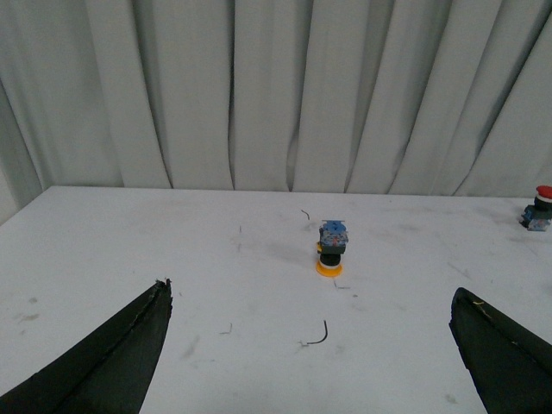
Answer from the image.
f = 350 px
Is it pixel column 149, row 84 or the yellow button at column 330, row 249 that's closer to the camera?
Of pixel column 149, row 84 and the yellow button at column 330, row 249, the camera is closer to the yellow button at column 330, row 249.

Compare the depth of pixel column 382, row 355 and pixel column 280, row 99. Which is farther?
Between pixel column 382, row 355 and pixel column 280, row 99, the greater distance from the camera belongs to pixel column 280, row 99.

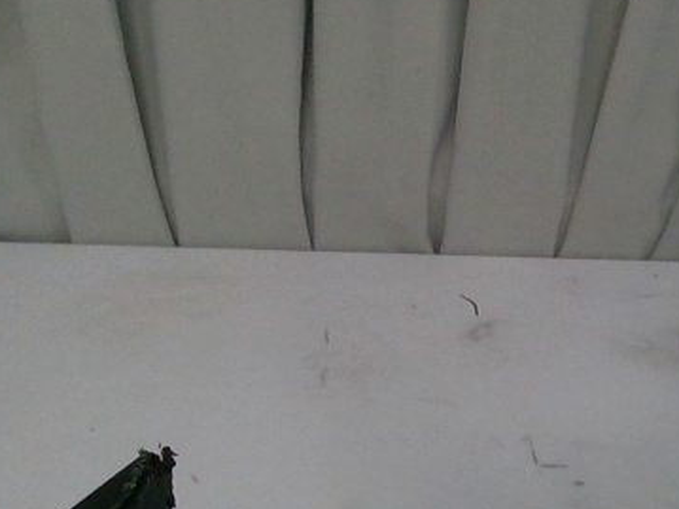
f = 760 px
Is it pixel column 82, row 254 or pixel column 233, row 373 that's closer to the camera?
Of pixel column 82, row 254 and pixel column 233, row 373, the camera is closer to pixel column 233, row 373.

